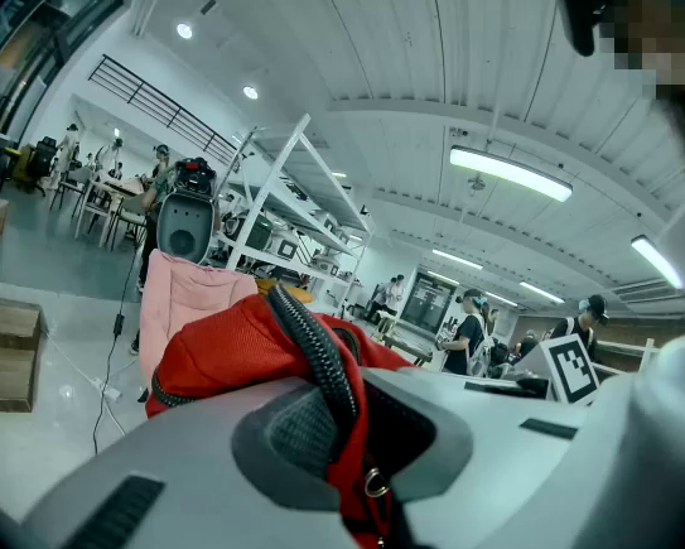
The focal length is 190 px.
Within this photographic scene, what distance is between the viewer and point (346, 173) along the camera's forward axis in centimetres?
310.6

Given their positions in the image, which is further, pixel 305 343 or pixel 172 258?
pixel 172 258

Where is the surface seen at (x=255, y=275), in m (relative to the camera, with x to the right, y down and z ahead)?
(-1.060, 0.017, 2.195)

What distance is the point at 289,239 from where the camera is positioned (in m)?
1.626

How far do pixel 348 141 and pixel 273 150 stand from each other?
1341 millimetres

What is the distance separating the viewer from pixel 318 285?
2.921 meters

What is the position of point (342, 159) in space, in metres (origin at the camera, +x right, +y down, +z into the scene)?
(0.000, -1.831, 2.749)

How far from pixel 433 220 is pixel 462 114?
8.037ft

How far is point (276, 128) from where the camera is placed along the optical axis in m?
1.169

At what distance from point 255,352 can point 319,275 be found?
1.869m

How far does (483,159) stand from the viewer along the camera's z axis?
1.266m

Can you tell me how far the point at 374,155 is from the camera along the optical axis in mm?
2442

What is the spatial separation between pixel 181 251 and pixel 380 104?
2122mm

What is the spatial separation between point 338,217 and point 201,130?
548.4 cm

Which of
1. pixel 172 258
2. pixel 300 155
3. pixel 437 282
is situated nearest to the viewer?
pixel 172 258

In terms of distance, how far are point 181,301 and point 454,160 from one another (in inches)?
91.58

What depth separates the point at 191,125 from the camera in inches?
144.94

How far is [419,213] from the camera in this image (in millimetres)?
3440

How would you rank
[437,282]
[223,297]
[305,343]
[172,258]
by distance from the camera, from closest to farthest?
[305,343] → [172,258] → [223,297] → [437,282]

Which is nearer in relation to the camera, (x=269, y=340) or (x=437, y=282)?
(x=269, y=340)

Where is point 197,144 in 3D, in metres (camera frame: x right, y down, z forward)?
(-4.233, -3.791, 4.080)

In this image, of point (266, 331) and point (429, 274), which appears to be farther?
point (429, 274)

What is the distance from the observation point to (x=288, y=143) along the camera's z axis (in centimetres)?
102.8
